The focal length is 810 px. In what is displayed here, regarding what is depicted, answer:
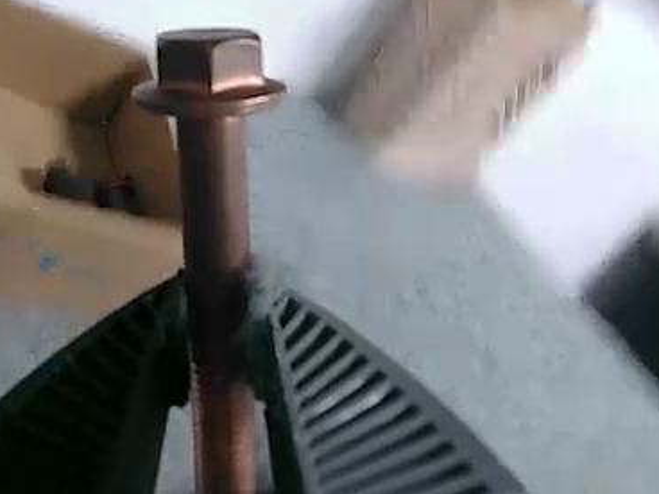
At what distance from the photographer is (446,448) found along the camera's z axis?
96 millimetres

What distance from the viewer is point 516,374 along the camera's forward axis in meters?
0.531

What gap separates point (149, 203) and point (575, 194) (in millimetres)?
781

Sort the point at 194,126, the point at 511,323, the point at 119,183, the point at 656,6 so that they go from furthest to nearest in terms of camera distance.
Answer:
the point at 656,6, the point at 511,323, the point at 119,183, the point at 194,126

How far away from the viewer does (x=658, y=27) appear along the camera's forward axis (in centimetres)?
87.5

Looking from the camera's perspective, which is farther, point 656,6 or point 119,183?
point 656,6

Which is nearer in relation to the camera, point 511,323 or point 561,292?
point 511,323

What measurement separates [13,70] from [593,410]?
1.376 feet

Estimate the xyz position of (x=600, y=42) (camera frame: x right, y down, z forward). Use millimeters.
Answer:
(273, -208, 839)

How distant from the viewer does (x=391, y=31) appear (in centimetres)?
67.5

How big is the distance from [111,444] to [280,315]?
0.114 feet

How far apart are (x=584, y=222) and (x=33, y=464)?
1102 millimetres

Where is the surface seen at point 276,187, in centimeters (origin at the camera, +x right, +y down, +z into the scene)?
(-3.4, -3.9, 52.5)

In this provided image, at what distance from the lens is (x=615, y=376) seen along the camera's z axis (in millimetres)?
625

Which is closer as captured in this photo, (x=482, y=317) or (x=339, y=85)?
(x=482, y=317)

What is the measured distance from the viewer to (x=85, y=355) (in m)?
0.112

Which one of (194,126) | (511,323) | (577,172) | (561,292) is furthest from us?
(577,172)

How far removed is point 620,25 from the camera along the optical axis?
837 millimetres

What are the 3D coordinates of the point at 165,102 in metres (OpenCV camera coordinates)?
(-0.024, -0.021, 0.114)

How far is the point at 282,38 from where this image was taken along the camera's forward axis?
63.3 cm

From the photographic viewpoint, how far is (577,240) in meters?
1.154

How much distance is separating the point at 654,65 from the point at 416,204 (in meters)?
0.433

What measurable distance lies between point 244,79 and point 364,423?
0.051m
